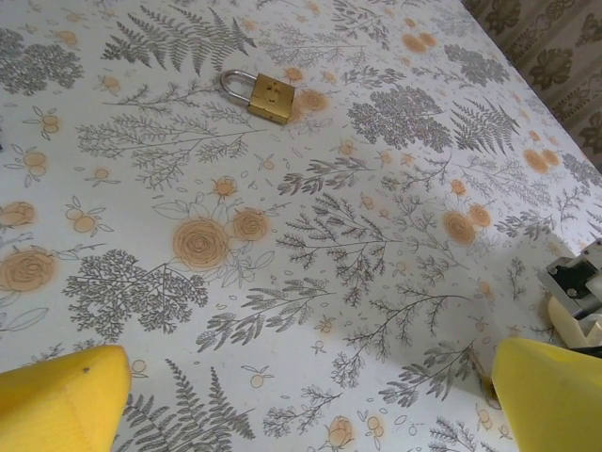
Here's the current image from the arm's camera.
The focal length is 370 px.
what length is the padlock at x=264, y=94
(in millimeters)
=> 76 mm
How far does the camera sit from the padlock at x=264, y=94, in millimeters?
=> 346 mm
